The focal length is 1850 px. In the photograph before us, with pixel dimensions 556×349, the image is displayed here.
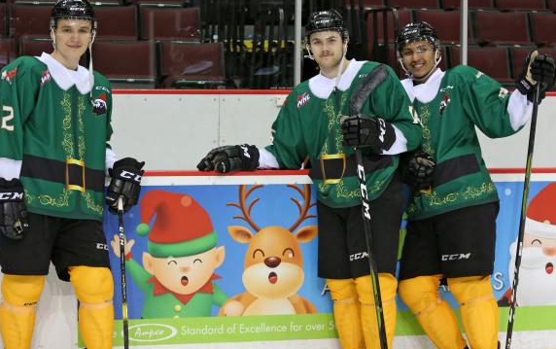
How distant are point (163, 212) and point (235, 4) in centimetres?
513

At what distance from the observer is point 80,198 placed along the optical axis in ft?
18.4

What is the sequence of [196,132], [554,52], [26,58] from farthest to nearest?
[554,52] → [196,132] → [26,58]

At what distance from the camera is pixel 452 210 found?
592 cm

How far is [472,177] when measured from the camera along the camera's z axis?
594cm

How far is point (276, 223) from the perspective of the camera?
6.17 m

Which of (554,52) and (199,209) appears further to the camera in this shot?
(554,52)

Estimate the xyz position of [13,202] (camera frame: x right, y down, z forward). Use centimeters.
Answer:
(-76, 8, 530)

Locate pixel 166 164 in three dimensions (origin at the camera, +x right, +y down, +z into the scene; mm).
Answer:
(-591, -52, 9804)

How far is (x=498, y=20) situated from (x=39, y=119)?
7.03m

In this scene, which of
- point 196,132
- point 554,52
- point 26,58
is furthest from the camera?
point 554,52

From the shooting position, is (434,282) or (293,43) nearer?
(434,282)

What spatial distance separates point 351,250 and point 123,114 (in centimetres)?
402

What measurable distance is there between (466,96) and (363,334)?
840 millimetres

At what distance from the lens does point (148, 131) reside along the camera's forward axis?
32.0 feet

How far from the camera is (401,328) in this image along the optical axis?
6305 mm

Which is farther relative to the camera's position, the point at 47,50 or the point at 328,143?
the point at 47,50

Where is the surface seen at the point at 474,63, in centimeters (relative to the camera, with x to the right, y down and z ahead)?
(119, -67, 1113)

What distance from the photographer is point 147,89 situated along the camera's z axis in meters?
9.77

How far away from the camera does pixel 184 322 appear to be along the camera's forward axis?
612cm

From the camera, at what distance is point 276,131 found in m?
6.26

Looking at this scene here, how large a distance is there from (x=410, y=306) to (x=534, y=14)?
6.63m

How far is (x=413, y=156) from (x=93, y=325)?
116 cm
